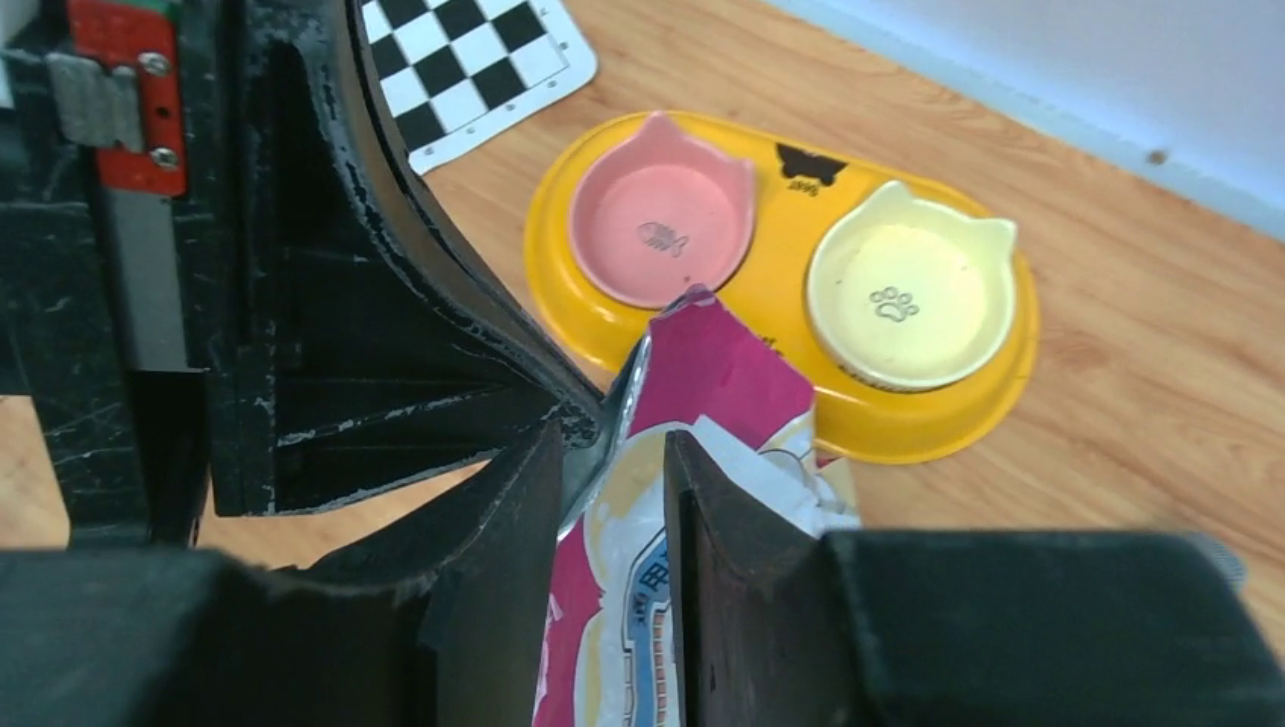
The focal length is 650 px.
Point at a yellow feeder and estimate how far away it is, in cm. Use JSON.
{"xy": [885, 424], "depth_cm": 41.9}
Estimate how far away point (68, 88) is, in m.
0.065
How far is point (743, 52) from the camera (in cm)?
51.3
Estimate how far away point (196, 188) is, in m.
0.075
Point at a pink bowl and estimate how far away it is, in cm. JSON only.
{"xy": [662, 200], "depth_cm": 47.8}
